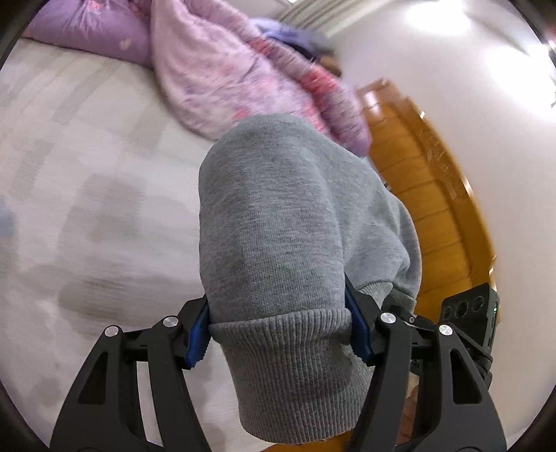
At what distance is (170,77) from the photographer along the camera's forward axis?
381mm

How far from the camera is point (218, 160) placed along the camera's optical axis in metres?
0.106

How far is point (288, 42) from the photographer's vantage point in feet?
4.455

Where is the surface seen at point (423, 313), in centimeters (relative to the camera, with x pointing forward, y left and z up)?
(74.2, -66.2, -40.8)

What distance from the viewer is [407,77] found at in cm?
116.8

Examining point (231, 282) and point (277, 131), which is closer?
point (231, 282)

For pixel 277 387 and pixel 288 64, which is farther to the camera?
pixel 288 64

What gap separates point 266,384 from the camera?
2.83 inches

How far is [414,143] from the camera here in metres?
0.994

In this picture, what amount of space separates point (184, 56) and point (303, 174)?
1.764ft

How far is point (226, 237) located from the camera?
3.52 inches

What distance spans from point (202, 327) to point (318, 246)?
0.202 ft

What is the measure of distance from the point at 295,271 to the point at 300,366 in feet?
0.132

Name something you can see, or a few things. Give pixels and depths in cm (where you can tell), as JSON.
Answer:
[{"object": "grey sweatshirt", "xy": [295, 226], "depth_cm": 9.1}, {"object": "bed", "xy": [87, 194]}]

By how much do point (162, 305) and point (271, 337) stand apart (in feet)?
0.894

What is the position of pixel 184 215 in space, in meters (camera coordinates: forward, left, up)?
(0.361, 0.171, 0.016)

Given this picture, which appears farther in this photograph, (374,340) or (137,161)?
(137,161)

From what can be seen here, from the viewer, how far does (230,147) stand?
0.345ft
